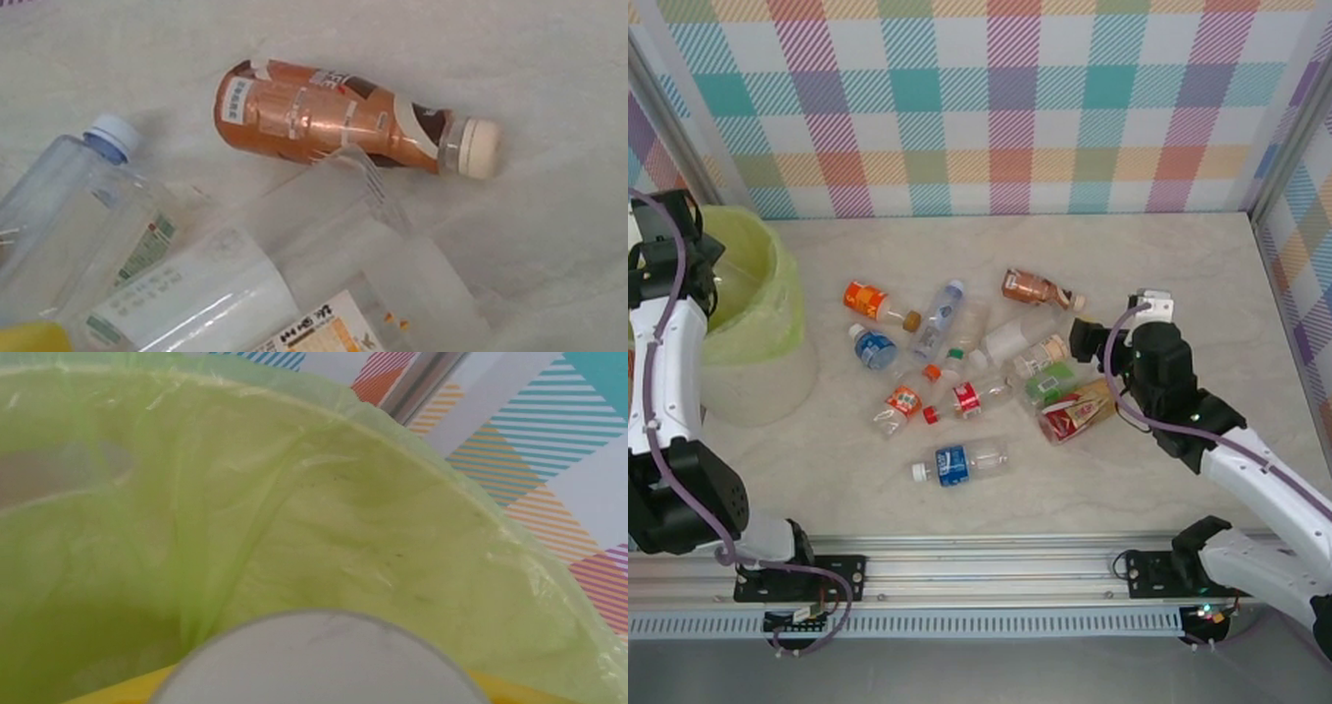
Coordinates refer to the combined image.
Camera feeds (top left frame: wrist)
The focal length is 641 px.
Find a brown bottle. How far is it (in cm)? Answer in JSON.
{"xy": [339, 125], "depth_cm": 35.3}
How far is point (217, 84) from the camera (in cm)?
47.8
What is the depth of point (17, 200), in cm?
37.9
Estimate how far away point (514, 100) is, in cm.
39.2
